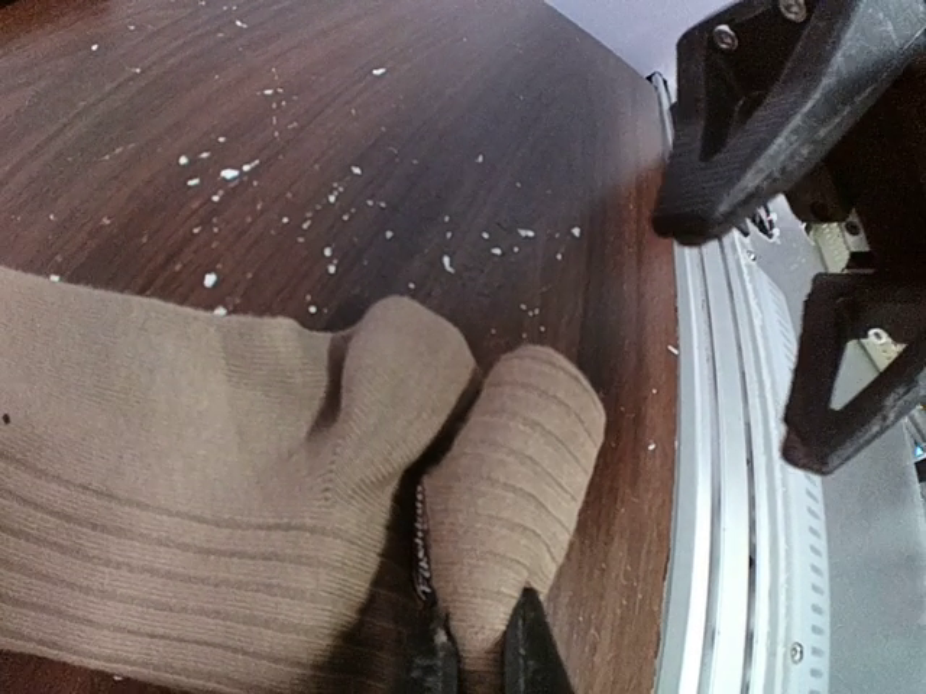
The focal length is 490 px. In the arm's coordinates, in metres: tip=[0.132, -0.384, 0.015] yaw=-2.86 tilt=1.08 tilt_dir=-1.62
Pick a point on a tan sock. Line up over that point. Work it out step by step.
Tan sock: at (502, 498)
Where the gripper would land: (480, 609)
Offset right in the image ≈ -0.005 m, ignoring height (the point only appears right of the landing spot because of the viewpoint)
Offset up in the image ≈ 0.020 m
Image right, in the arm's axes = (cos(yaw), sin(yaw)) = (cos(-2.86), sin(-2.86)) = (-0.961, -0.278)
Image up, in the arm's axes = (-sin(yaw), cos(yaw)) = (0.278, -0.961)
Move = offset right × image right + offset up × image up = -0.005 × (-0.961, -0.278) + 0.020 × (0.278, -0.961) = (0.010, -0.018) m
Goal = tip + move = (0.132, -0.384) + (0.010, -0.018) = (0.142, -0.402) m
Length of the move = √(0.010² + (-0.018)²) = 0.021 m
Lined up already (within 0.02 m)? 0.021 ≥ 0.02, so no
